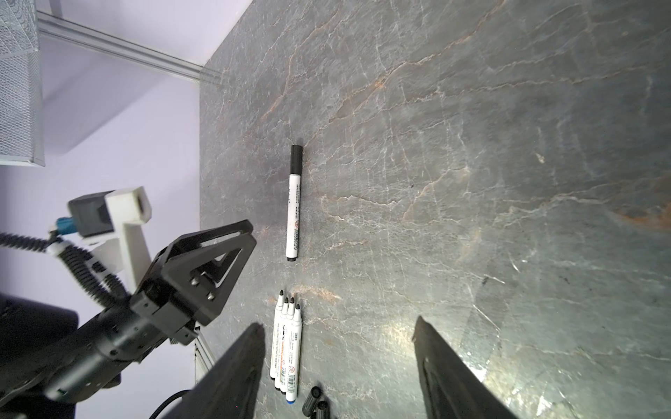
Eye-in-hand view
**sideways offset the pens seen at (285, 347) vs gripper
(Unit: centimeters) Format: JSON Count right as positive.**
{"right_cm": -6.8}

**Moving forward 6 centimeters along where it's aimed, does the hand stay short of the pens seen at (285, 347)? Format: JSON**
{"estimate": true}

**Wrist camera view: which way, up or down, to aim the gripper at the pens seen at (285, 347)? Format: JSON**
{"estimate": "down"}

